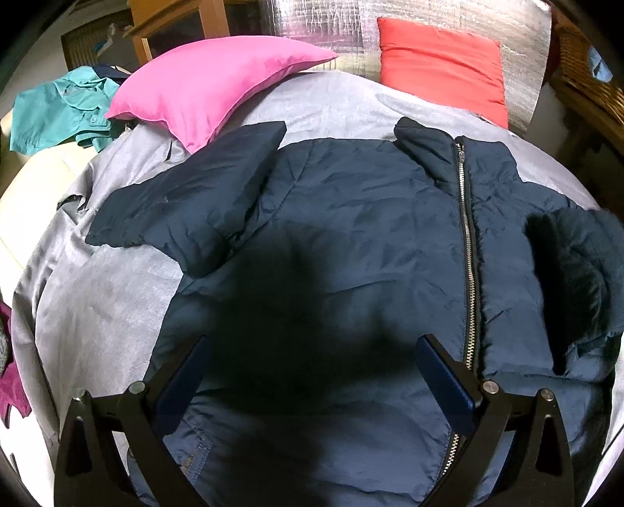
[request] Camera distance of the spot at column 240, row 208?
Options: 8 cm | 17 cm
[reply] 17 cm
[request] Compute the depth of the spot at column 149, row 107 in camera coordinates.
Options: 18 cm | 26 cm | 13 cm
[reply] 26 cm
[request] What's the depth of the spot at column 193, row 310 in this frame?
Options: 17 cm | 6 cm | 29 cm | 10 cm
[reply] 17 cm
